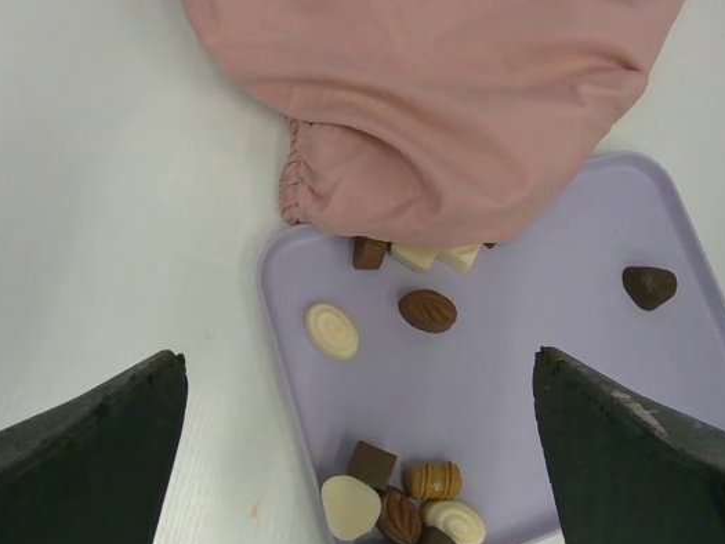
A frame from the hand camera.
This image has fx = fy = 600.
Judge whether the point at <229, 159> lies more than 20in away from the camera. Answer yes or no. no
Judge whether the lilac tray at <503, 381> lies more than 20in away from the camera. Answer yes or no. no
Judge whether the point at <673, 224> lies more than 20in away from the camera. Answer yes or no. no
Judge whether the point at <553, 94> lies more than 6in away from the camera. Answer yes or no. yes
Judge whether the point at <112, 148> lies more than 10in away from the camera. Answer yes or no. yes
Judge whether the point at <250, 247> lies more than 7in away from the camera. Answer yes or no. yes
